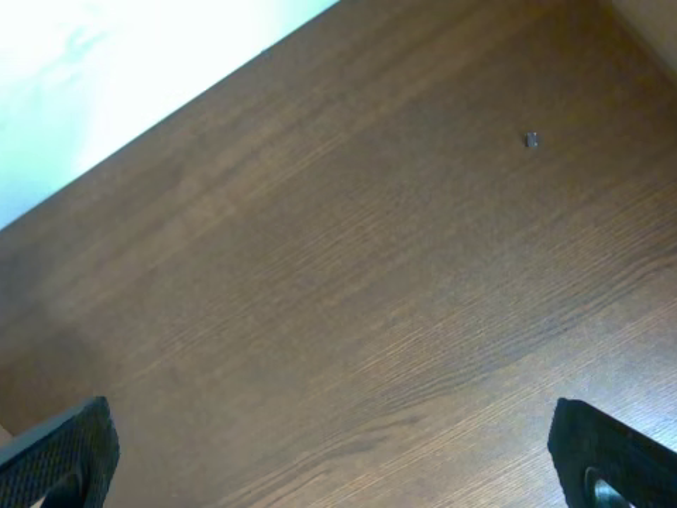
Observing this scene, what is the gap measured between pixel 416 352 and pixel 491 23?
0.346 m

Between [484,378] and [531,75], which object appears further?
[531,75]

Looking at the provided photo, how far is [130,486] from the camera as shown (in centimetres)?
46.4

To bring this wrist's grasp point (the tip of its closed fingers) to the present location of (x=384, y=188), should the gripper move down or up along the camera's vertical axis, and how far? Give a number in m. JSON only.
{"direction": "up", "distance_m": 0.101}

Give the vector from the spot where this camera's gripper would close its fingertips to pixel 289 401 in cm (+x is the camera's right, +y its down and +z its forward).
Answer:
(-4.7, 11.0, 35.4)

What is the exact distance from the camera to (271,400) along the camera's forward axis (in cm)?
45.2

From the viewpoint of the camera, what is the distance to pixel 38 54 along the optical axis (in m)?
0.378

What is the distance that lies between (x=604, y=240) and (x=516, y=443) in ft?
0.659

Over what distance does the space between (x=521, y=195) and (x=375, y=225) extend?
14.3 cm

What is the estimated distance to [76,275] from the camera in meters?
0.514

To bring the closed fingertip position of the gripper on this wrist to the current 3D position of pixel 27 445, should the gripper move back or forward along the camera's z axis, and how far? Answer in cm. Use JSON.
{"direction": "back", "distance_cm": 2.5}

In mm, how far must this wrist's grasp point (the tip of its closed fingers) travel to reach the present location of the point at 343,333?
358

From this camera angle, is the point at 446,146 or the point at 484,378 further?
the point at 446,146

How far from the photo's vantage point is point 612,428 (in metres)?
0.077

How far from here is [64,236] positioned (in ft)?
1.724

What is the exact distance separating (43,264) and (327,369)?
35.5cm

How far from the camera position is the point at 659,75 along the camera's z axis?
434mm

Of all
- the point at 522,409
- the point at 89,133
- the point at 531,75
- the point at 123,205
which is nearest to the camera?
the point at 522,409

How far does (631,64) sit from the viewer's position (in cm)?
44.0

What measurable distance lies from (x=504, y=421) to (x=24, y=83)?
1.706 ft

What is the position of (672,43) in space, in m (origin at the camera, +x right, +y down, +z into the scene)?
(0.302, -0.191, 0.409)

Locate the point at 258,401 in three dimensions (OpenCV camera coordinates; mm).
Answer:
(-79, 146, 454)

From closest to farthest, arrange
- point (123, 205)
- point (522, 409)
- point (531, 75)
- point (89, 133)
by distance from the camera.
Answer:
point (522, 409)
point (531, 75)
point (89, 133)
point (123, 205)

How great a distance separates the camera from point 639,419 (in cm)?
39.1

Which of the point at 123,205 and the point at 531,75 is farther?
the point at 123,205

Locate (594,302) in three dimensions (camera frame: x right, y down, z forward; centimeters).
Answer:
(23.2, 4.4, 41.3)

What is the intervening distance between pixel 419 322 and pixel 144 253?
0.306m
